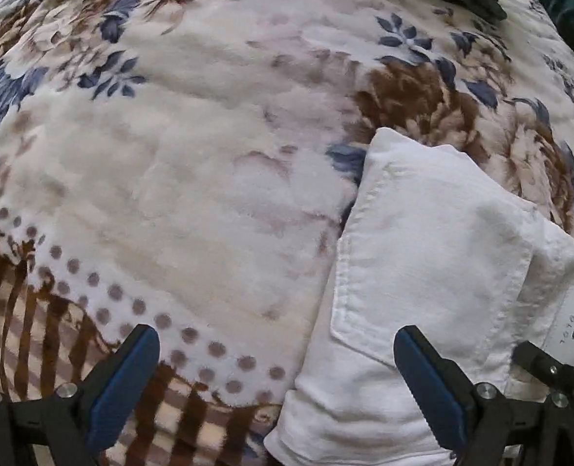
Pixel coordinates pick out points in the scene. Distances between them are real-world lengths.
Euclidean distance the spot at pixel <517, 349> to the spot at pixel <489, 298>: 7.0 cm
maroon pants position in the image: Not in view
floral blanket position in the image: <175, 183>
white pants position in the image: <443, 280>
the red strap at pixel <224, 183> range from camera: Not visible
